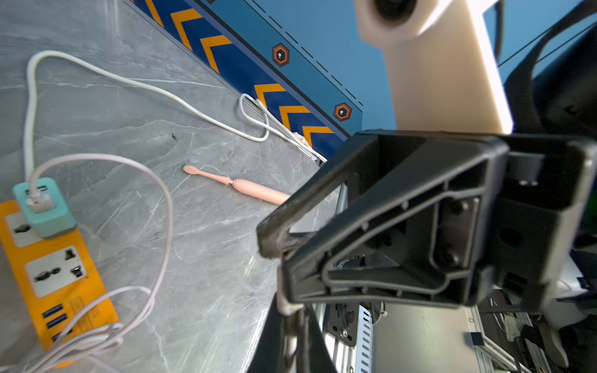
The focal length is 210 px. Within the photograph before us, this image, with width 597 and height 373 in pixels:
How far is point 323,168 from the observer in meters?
0.110

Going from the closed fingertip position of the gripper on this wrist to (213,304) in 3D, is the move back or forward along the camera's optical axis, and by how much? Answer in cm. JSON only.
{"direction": "forward", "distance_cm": 19.2}

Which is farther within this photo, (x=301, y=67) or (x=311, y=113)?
(x=311, y=113)

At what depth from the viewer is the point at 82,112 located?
1.005ft

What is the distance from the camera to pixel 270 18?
44.8cm

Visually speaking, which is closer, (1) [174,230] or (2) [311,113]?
(1) [174,230]

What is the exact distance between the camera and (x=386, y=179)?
8.1 centimetres

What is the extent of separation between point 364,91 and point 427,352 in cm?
57.2

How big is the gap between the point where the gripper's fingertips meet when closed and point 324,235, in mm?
41

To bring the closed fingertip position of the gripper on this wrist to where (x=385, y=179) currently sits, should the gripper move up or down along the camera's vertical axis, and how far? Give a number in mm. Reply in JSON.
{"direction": "up", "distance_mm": 51}

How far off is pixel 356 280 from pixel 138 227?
1.004 ft

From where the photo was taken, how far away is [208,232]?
327 mm

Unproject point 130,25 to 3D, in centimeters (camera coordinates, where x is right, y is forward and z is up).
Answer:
(-33.0, 42.6, 30.0)

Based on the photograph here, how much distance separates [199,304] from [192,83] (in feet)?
1.298

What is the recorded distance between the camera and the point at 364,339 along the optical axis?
39.4 centimetres

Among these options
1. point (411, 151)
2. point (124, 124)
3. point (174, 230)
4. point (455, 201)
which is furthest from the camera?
point (124, 124)

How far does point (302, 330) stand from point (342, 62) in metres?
0.501

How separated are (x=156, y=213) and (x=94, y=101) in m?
0.195

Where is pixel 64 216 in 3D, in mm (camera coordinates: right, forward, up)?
(-211, 194, -30)

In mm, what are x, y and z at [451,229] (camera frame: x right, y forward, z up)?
(64, 84, -18)

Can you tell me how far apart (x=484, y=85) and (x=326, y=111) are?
48.1cm

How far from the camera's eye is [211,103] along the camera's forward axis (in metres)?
0.448

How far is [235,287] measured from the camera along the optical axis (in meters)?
0.313

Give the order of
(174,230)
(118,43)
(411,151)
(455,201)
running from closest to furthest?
(455,201) < (411,151) < (174,230) < (118,43)

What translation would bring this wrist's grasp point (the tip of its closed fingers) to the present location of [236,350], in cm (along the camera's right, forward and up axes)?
(-7.4, 18.4, -15.9)

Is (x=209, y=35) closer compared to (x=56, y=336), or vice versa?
(x=56, y=336)

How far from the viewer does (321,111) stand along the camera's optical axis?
1.799 ft
